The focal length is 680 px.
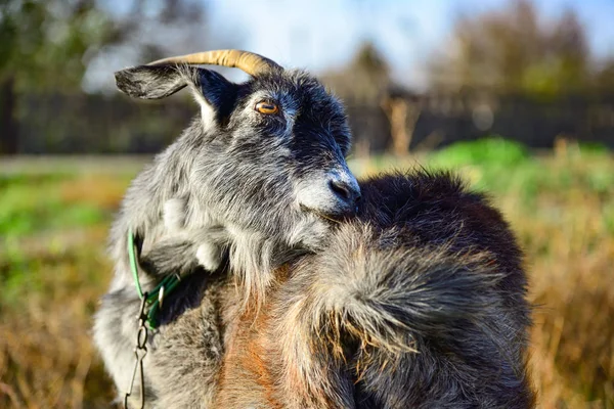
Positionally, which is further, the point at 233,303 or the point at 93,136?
the point at 93,136

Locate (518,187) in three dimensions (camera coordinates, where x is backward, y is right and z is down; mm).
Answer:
(-8609, 2658, -212)

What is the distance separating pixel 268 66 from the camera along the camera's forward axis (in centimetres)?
332

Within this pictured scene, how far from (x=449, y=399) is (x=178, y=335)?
4.45ft

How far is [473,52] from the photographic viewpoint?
36.3 metres

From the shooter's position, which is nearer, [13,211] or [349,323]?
[349,323]

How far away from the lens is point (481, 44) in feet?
122

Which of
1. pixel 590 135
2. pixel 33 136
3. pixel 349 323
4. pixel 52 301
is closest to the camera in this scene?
pixel 349 323

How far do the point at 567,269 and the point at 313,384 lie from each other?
4.00m

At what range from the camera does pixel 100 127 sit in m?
18.8

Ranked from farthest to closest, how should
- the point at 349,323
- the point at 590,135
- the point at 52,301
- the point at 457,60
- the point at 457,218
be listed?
the point at 457,60, the point at 590,135, the point at 52,301, the point at 457,218, the point at 349,323

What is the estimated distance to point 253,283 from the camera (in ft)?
9.43

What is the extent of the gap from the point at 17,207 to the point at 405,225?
850 cm

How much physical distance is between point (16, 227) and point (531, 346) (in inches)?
236

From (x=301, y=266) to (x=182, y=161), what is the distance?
0.89m

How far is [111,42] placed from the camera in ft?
80.1

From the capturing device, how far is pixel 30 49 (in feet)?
69.9

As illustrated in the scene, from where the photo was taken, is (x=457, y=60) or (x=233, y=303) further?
(x=457, y=60)

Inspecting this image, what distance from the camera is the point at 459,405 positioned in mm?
2264

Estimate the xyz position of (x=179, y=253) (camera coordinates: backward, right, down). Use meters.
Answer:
(-3.15, -0.59, 0.22)

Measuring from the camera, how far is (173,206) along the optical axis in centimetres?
316

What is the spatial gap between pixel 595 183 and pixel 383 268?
7.66 meters

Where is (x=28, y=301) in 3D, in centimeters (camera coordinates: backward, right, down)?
(-552, -225, 78)
